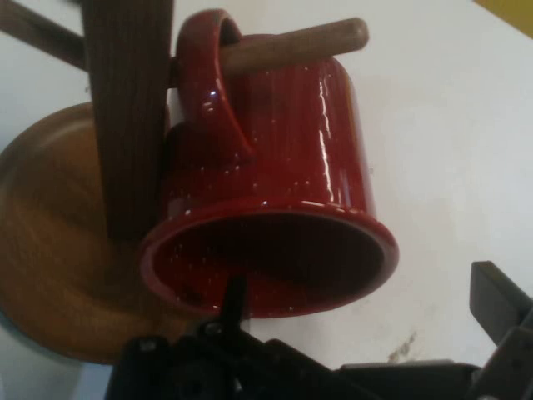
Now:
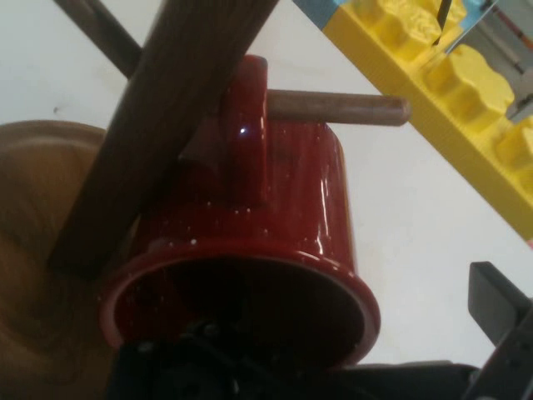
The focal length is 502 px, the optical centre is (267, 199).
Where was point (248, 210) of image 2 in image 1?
[237, 168]
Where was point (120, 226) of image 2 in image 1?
[147, 196]
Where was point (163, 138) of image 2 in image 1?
[141, 120]
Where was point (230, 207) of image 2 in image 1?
[220, 169]
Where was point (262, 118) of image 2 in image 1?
[218, 79]
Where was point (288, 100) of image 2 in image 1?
[241, 53]
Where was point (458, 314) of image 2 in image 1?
out of view
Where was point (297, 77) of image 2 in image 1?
out of view
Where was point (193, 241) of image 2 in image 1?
[187, 211]
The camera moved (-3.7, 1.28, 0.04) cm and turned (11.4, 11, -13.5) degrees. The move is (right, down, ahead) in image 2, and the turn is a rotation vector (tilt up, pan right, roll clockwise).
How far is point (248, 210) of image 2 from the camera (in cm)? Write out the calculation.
Same point in image 1: (237, 168)
Lens distortion: small
Without the rotation = (237, 168) rotated by (-11.4, -11, 13.5) degrees = (134, 250)
Parallax in x = 134 − 248 = -114 px
Pixels from centre = 134 − 267 = -133 px
Depth = (focal length × move right − pixels from centre × move ahead) ÷ parallax = (502 × (-3.7) − (-133) × 0.04) ÷ (-114) = (-1857.4 − (-5.32)) ÷ (-114) = -1852.08 ÷ (-114) = 16.2 cm
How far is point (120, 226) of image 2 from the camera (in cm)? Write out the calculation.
Same point in image 1: (147, 196)
Lens distortion: small
Without the rotation = (147, 196) rotated by (-11.4, -11, 13.5) degrees = (29, 257)
Parallax in x = 29 − 120 = -91 px
Pixels from centre = 29 − 267 = -238 px
Depth = (focal length × move right − pixels from centre × move ahead) ÷ parallax = (502 × (-3.7) − (-238) × 0.04) ÷ (-91) = (-1857.4 − (-9.52)) ÷ (-91) = -1847.88 ÷ (-91) = 20.3 cm
